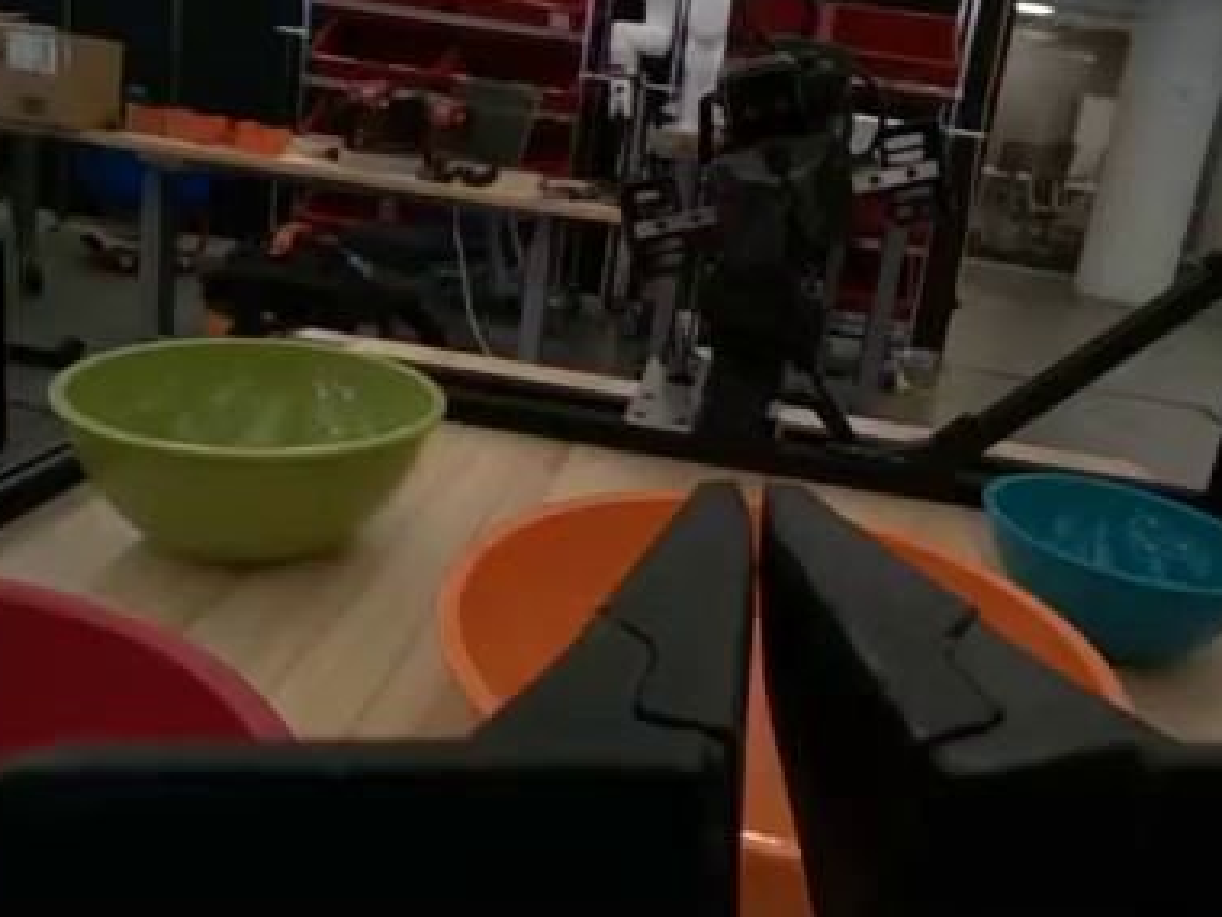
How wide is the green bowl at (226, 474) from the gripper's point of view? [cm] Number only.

15.1

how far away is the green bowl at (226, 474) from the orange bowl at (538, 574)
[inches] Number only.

6.5

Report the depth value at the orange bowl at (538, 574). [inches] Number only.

16.2

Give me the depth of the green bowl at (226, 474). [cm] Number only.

47.0

